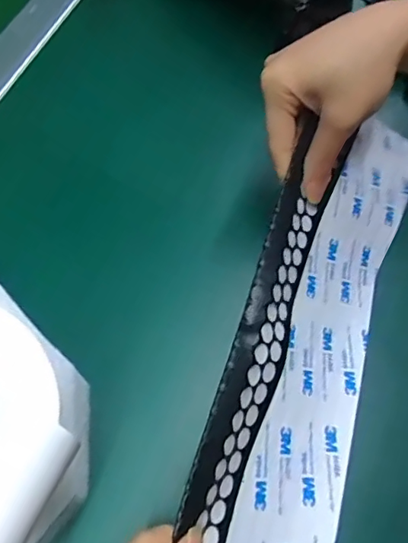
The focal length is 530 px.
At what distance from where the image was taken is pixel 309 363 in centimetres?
29.2

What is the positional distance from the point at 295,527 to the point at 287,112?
0.20 metres

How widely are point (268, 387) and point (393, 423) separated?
25.5 cm

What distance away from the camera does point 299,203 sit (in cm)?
29.2

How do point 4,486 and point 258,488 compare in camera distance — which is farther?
point 258,488

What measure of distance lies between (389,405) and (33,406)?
0.36m

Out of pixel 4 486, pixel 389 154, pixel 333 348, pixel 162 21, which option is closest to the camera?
pixel 4 486

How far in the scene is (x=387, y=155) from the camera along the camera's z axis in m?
0.33

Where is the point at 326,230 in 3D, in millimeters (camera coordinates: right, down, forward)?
(71, -24, 304)

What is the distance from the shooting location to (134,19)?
0.52 m

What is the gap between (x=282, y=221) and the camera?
0.28m

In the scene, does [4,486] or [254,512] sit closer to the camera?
[4,486]

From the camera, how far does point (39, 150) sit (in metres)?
0.62

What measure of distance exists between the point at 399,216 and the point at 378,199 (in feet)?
0.06

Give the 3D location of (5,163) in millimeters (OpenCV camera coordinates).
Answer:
(-232, -127, 621)

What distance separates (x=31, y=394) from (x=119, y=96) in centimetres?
45.4

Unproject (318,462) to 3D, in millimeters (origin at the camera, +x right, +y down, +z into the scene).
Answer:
(58, 95, 281)

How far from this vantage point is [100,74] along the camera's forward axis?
1.854ft

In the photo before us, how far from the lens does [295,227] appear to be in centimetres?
28.9

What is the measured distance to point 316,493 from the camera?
10.88 inches

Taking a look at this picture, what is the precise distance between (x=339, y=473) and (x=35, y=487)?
157 mm

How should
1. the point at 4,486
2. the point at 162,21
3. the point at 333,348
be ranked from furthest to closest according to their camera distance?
the point at 162,21 → the point at 333,348 → the point at 4,486

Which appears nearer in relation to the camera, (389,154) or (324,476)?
(324,476)
